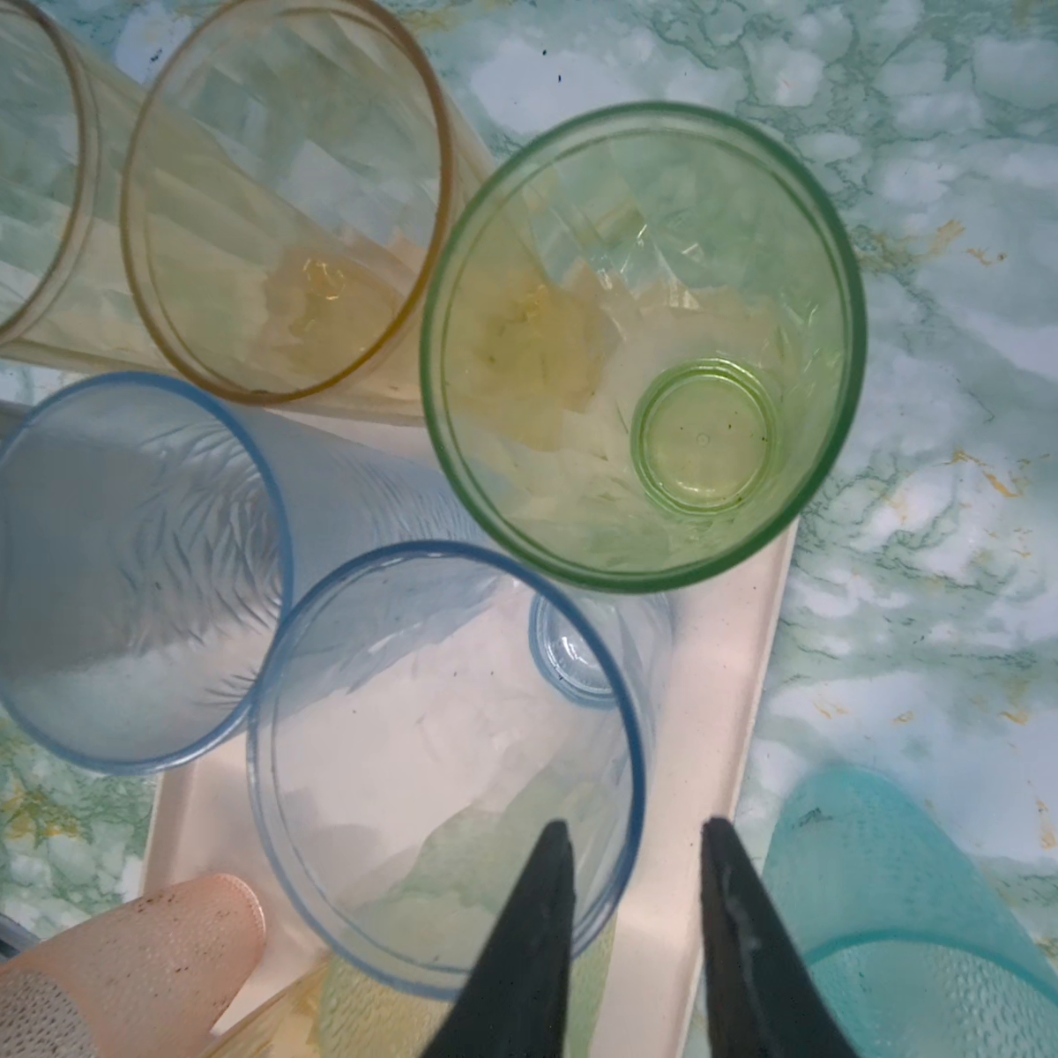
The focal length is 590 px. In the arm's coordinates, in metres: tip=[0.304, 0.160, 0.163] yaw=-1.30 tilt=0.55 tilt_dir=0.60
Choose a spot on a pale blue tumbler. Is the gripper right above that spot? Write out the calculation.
Pale blue tumbler: at (930, 972)
Where the gripper would land: (635, 819)
Offset right in the picture: about 0.057 m
Offset up in the picture: about -0.035 m
Picture right, in the arm's axes = (cos(yaw), sin(yaw)) = (cos(-1.30), sin(-1.30)) = (0.267, -0.964)
Picture up, in the arm's axes = (-sin(yaw), cos(yaw)) = (0.964, 0.267)
Move = offset right * picture right + offset up * picture up = 0.057 * (0.267, -0.964) + (-0.035) * (0.964, 0.267) = (-0.019, -0.064) m
Target = tip + move = (0.304, 0.160) + (-0.019, -0.064) = (0.285, 0.096) m
Distance to move = sqrt((-0.019)^2 + (-0.064)^2) = 0.067 m
Lined up (within 0.02 m)? 0.067 >= 0.02, so no
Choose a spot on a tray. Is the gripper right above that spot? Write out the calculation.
Tray: at (730, 607)
Where the gripper would land: (635, 819)
Offset right in the picture: about 0.015 m
Offset up in the picture: about 0.024 m
Picture right, in the arm's axes = (cos(yaw), sin(yaw)) = (cos(-1.30), sin(-1.30)) = (0.267, -0.964)
Picture up, in the arm's axes = (-sin(yaw), cos(yaw)) = (0.964, 0.267)
Move = offset right * picture right + offset up * picture up = 0.015 * (0.267, -0.964) + 0.024 * (0.964, 0.267) = (0.027, -0.008) m
Target = tip + move = (0.304, 0.160) + (0.027, -0.008) = (0.331, 0.152) m
Distance to move = sqrt(0.027^2 + (-0.008)^2) = 0.028 m
Lined up (within 0.02 m)? 0.028 >= 0.02, so no
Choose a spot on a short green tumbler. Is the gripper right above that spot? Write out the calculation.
Short green tumbler: at (671, 413)
Where the gripper would land: (635, 819)
Offset right in the picture: about -0.009 m, after correcting for the viewing angle (in raw pixels, the point is right of the landing spot)
Offset up in the picture: about 0.099 m
Picture right, in the arm's axes = (cos(yaw), sin(yaw)) = (cos(-1.30), sin(-1.30)) = (0.267, -0.964)
Picture up, in the arm's axes = (-sin(yaw), cos(yaw)) = (0.964, 0.267)
Move = offset right * picture right + offset up * picture up = -0.009 * (0.267, -0.964) + 0.099 * (0.964, 0.267) = (0.093, 0.035) m
Target = tip + move = (0.304, 0.160) + (0.093, 0.035) = (0.397, 0.195) m
Distance to move = sqrt(0.093^2 + 0.035^2) = 0.099 m
Lined up (within 0.02 m)? 0.099 >= 0.02, so no
